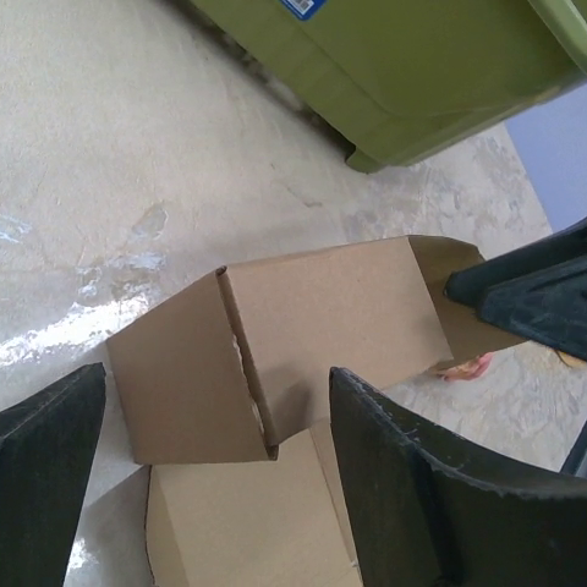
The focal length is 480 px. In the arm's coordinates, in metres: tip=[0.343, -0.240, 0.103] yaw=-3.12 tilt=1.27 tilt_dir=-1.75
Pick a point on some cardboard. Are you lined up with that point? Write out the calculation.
Cardboard: pixel (221, 369)
Going straight down, the gripper lands at: (156, 395)
Gap right in the image ≈ 0.005 m
Gap up in the image ≈ 0.004 m
Image right, in the arm's axes = (cos(yaw), sin(yaw)) = (cos(-3.12), sin(-3.12)) = (-1.000, -0.022)
Image up, in the arm's axes = (-sin(yaw), cos(yaw)) = (0.022, -1.000)
Move = gap right × image right + gap up × image up = 0.005 × (-1.000, -0.022) + 0.004 × (0.022, -1.000) = (-0.005, -0.004) m
Target = tip + move = (0.343, -0.240) + (-0.005, -0.004) = (0.338, -0.244) m
Length of the move = √((-0.005)² + (-0.004)²) = 0.006 m
Lined up (within 0.02 m)? 0.006 < 0.02, so yes
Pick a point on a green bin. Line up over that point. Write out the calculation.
Green bin: pixel (409, 76)
Going straight down, the gripper lands at: (156, 395)
Gap right in the image ≈ 0.130 m
Gap up in the image ≈ 0.194 m
Image right, in the arm's axes = (cos(yaw), sin(yaw)) = (cos(-3.12), sin(-3.12)) = (-1.000, -0.022)
Image up, in the arm's axes = (-sin(yaw), cos(yaw)) = (0.022, -1.000)
Move = gap right × image right + gap up × image up = 0.130 × (-1.000, -0.022) + 0.194 × (0.022, -1.000) = (-0.126, -0.197) m
Target = tip + move = (0.343, -0.240) + (-0.126, -0.197) = (0.217, -0.437) m
Length of the move = √((-0.126)² + (-0.197)²) = 0.234 m
Already lined up (within 0.02 m)? 0.234 ≥ 0.02, so no
